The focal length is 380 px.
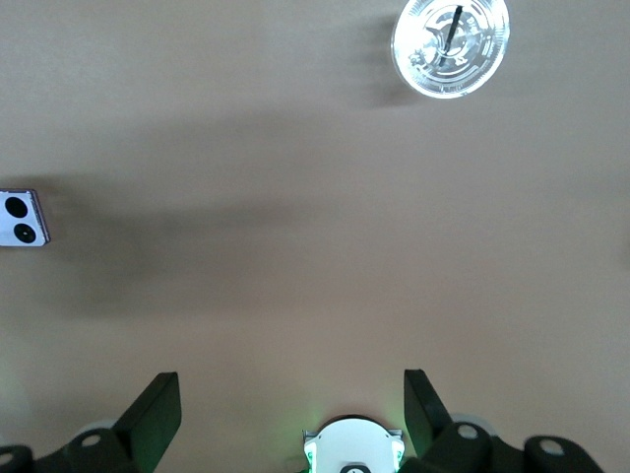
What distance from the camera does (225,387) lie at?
68.3cm

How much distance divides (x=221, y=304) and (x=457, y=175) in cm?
40.4

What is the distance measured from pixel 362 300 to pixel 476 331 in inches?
7.71

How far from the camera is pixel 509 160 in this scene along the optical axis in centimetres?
50.3

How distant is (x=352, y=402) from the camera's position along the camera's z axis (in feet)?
2.252

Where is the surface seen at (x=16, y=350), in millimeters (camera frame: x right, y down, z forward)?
(-532, 198, 666)

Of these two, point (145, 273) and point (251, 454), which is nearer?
point (145, 273)

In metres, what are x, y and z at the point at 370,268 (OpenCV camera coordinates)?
(0.080, 0.046, 0.575)

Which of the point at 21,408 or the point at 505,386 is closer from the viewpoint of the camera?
the point at 505,386

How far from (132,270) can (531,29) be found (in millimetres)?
632

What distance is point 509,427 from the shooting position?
0.697 m

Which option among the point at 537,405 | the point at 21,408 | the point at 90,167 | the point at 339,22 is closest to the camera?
the point at 339,22

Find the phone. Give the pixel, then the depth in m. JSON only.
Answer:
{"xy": [22, 218], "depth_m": 0.543}

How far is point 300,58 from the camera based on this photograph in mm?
463

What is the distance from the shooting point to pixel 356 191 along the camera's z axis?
0.528 meters

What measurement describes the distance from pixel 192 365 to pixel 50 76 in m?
0.482

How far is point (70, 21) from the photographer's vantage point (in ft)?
1.495

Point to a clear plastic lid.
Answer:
(450, 44)

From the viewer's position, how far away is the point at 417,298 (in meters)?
0.593
